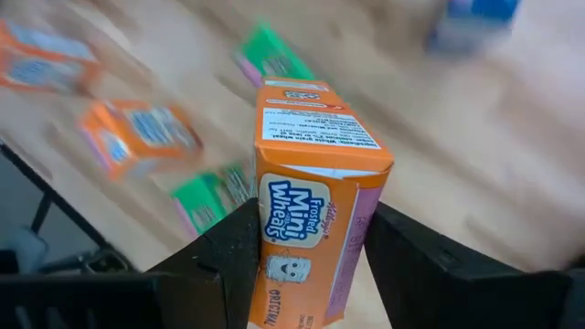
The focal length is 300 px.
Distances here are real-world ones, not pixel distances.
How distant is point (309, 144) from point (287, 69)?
161 millimetres

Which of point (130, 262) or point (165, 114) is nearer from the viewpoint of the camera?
point (165, 114)

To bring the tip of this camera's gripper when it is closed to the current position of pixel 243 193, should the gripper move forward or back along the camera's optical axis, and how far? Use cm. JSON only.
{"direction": "forward", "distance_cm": 20.4}

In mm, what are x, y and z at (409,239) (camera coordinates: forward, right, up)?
(73, 29, -19)

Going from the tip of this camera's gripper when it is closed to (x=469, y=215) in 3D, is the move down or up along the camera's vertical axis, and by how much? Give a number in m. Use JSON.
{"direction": "down", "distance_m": 0.038}

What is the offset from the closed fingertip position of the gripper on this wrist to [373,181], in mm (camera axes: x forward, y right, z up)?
(-24, 13, 13)

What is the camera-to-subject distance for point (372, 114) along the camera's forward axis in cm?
33.7

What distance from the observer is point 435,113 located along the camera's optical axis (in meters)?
0.317

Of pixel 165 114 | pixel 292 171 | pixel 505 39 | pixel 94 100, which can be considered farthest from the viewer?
pixel 94 100

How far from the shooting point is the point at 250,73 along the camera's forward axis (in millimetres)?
245

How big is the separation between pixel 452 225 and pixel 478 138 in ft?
0.321

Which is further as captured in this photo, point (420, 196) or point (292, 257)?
point (420, 196)

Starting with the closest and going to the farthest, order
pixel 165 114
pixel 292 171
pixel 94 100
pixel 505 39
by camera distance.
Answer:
pixel 292 171 → pixel 505 39 → pixel 165 114 → pixel 94 100

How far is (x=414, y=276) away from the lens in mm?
71

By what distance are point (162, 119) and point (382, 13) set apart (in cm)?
27.7

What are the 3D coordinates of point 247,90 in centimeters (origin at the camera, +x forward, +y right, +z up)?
(38.2, -5.6, 9.4)

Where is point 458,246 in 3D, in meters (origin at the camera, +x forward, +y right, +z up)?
(0.069, 0.040, -0.020)

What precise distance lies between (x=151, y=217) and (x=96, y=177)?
0.123 meters

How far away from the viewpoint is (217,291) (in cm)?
5.7

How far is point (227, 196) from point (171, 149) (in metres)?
0.100

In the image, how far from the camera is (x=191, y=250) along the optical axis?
67 mm

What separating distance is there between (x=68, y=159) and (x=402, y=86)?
1.764 ft

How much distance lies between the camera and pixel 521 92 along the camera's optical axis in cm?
29.0

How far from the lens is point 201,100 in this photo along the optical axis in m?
0.404

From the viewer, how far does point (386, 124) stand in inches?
13.16

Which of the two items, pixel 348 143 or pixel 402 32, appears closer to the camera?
pixel 348 143

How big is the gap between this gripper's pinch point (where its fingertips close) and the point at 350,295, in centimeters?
31.1
